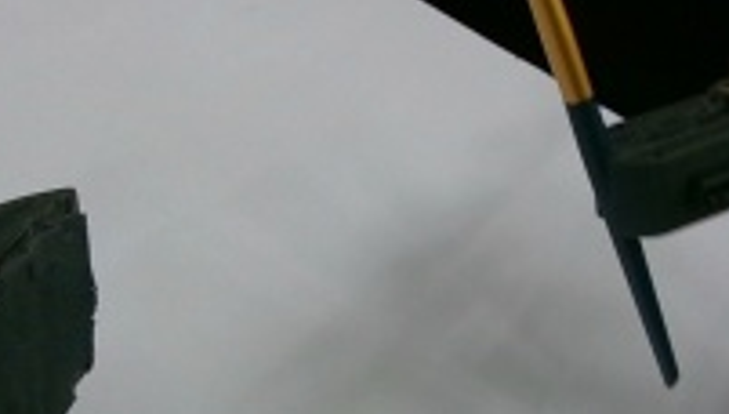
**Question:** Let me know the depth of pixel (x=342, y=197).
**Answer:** Its depth is about 0.370 m.

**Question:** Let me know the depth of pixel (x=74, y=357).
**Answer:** Its depth is about 0.090 m.

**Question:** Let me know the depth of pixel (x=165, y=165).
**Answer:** Its depth is about 0.347 m.

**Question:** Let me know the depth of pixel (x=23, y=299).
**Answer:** Its depth is about 0.079 m.

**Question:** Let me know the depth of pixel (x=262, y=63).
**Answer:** Its depth is about 0.428 m.

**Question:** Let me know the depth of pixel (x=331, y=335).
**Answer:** Its depth is about 0.308 m.

